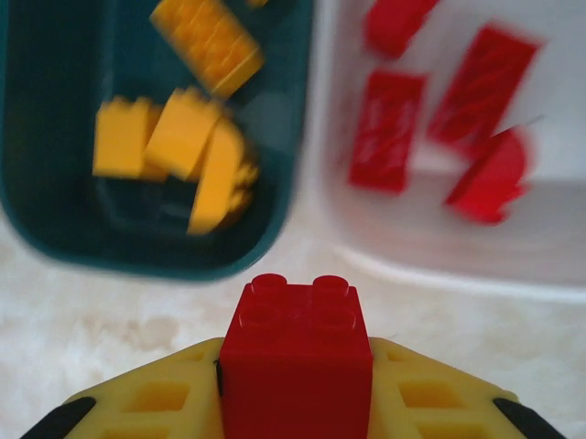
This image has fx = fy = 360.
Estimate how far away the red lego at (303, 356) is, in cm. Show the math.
Actual size ~ 3.0 cm
Edge pixels: (220, 356), (372, 356)
Apparent size = 372 - 220 = 152 px
Depth = focal length * actual size / apparent size = 360 * 3.0 / 152 = 7.1 cm
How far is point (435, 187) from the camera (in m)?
0.213
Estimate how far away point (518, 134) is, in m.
0.175
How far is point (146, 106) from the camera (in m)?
0.212
